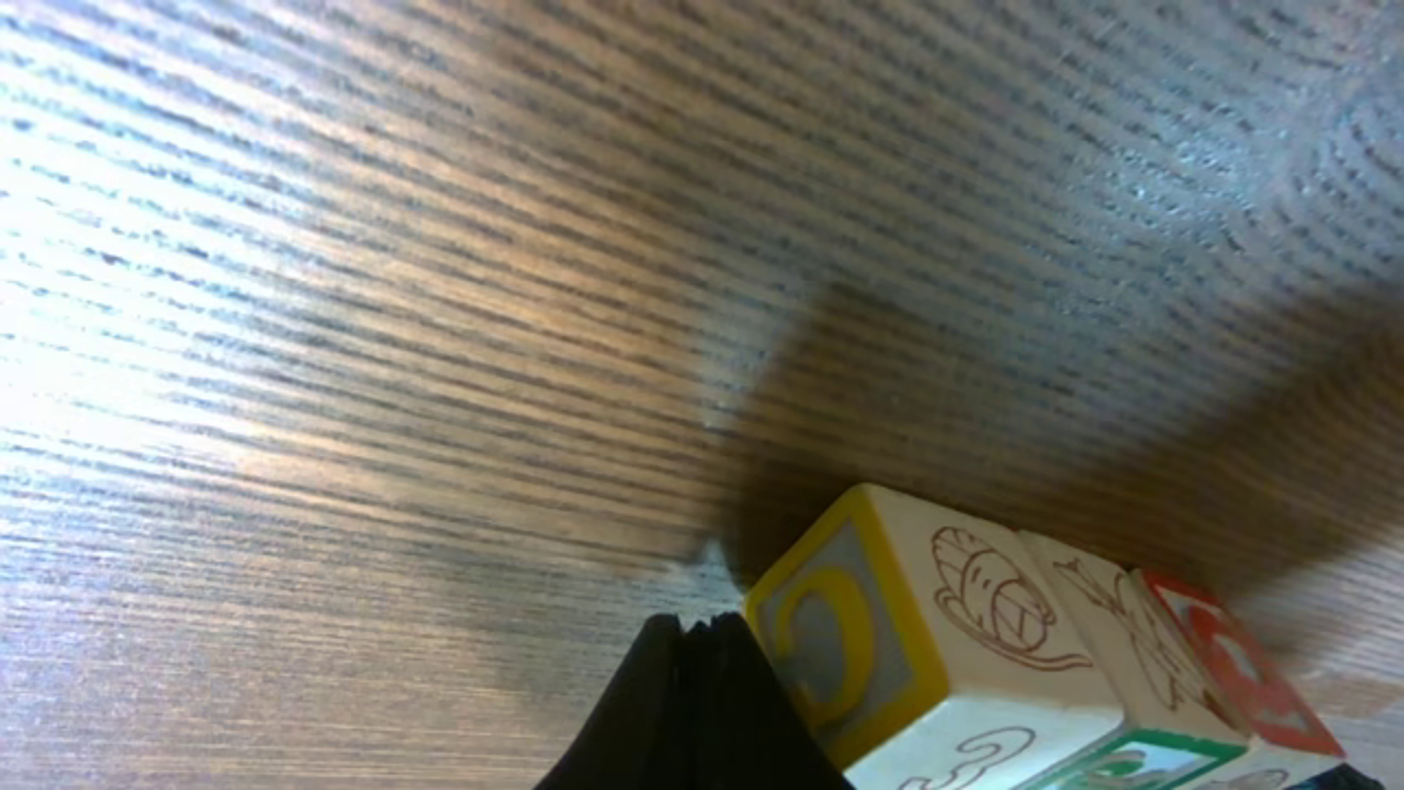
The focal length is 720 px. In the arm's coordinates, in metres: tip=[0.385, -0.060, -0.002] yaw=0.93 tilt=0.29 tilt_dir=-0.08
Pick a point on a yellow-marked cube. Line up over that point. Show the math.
Yellow-marked cube: pixel (937, 670)
Spot straight below the gripper: (686, 578)
Error right in the picture: about 0.023 m
Error up in the picture: about 0.017 m (measured parallel to the ground, though from here the point appears below the landing spot)
Picture right, in the arm's axes = (cos(yaw), sin(yaw)) = (cos(0.93), sin(0.93)) = (0.598, 0.802)
Picture up, in the arm's axes = (-sin(yaw), cos(yaw)) = (-0.802, 0.598)
Move = error right * picture right + error up * picture up = 0.023 * (0.598, 0.802) + 0.017 * (-0.802, 0.598) = (0.000, 0.029) m
New position = tip + move = (0.385, -0.060) + (0.000, 0.029) = (0.385, -0.031) m
Distance to move = sqrt(0.000^2 + 0.029^2) = 0.029 m
Lined up before moving (within 0.02 m)? 0.029 >= 0.02, so no
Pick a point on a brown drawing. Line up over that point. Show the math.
Brown drawing: pixel (992, 602)
Spot straight below the gripper: (686, 578)
Error right in the picture: about 0.036 m
Error up in the picture: about 0.012 m (measured parallel to the ground, though from here the point appears below the landing spot)
Picture right, in the arm's axes = (cos(yaw), sin(yaw)) = (cos(0.93), sin(0.93)) = (0.598, 0.802)
Picture up, in the arm's axes = (-sin(yaw), cos(yaw)) = (-0.802, 0.598)
Move = error right * picture right + error up * picture up = 0.036 * (0.598, 0.802) + 0.012 * (-0.802, 0.598) = (0.012, 0.036) m
New position = tip + move = (0.385, -0.060) + (0.012, 0.036) = (0.397, -0.024) m
Distance to move = sqrt(0.012^2 + 0.036^2) = 0.038 m
Lined up before moving (within 0.02 m)? 0.038 >= 0.02, so no
